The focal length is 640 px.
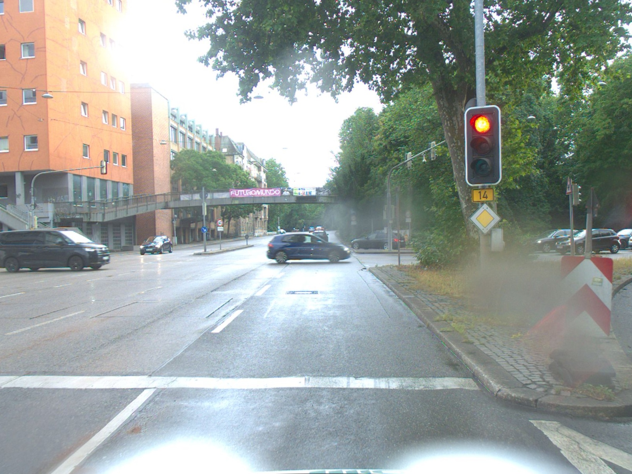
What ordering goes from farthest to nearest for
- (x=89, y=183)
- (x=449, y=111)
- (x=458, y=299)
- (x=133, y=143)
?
(x=133, y=143)
(x=89, y=183)
(x=449, y=111)
(x=458, y=299)

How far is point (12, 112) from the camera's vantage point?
57.7 m

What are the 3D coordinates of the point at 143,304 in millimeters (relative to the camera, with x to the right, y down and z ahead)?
(-3781, 1418, 14050)

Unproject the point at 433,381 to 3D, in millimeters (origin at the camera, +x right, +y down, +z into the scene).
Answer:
(1215, 1420, 6562)

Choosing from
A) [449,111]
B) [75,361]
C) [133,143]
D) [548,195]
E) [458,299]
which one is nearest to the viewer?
[75,361]

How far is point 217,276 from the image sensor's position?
23.3m

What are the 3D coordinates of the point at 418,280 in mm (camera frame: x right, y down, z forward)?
(2846, 1153, 17761)

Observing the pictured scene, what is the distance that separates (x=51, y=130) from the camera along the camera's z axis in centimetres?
5770

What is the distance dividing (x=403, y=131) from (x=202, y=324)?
48367 mm

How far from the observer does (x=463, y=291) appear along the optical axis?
14.3 metres

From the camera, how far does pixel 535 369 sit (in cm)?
632

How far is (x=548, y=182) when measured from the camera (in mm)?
66611

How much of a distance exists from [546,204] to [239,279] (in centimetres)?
4989

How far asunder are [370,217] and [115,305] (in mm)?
48705

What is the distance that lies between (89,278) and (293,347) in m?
17.3

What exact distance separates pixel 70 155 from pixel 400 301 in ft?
177

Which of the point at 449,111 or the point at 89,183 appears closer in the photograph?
the point at 449,111

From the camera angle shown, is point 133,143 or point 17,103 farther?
point 133,143

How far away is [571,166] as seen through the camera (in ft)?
215

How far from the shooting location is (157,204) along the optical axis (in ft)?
238

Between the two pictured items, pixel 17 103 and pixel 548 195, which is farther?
pixel 548 195

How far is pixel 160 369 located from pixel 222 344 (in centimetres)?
160

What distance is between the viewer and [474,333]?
8.88 m
